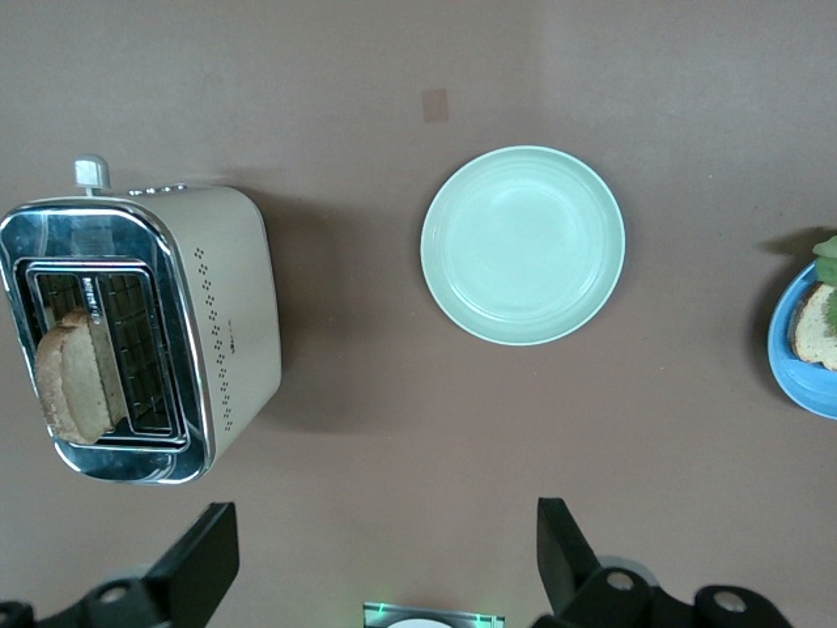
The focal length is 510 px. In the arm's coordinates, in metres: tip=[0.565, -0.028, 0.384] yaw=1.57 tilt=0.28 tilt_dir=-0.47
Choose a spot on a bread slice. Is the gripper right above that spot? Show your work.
Bread slice: pixel (73, 380)
Going straight down, the gripper lands at: (459, 255)
Gap right in the picture: about -0.282 m
Gap up in the picture: about -0.052 m
Picture right, in the arm's axes = (cos(yaw), sin(yaw)) = (cos(1.57), sin(1.57)) = (0.001, 1.000)
Picture up, in the arm's axes = (-sin(yaw), cos(yaw)) = (-1.000, 0.001)
Move = gap right * picture right + gap up * picture up = -0.282 * (0.001, 1.000) + (-0.052) * (-1.000, 0.001) = (0.052, -0.282) m
Goal = tip + move = (0.565, -0.028) + (0.052, -0.282) = (0.617, -0.310) m
Length of the move = sqrt(0.052^2 + (-0.282)^2) = 0.287 m
Lined up (within 0.02 m)? 0.287 >= 0.02, so no
